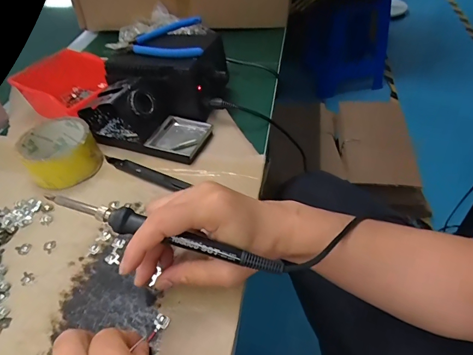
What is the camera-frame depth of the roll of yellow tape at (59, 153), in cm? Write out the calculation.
Opposite edges: (27, 170), (93, 137)
True size parallel to the image plane ≈ 9.3 cm
Apparent size = √((93 - 27)² + (170 - 137)²) = 74 px
Focal length ≈ 350 px
Depth = focal length · true size / apparent size = 350 · 9.3 / 74 = 44.0 cm
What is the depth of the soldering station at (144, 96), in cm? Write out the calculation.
Opposite edges: (79, 111), (211, 110)
True size parallel to the image plane ≈ 18.5 cm
Apparent size = √((211 - 79)² + (111 - 110)²) = 132 px
Depth = focal length · true size / apparent size = 350 · 18.5 / 132 = 49.1 cm
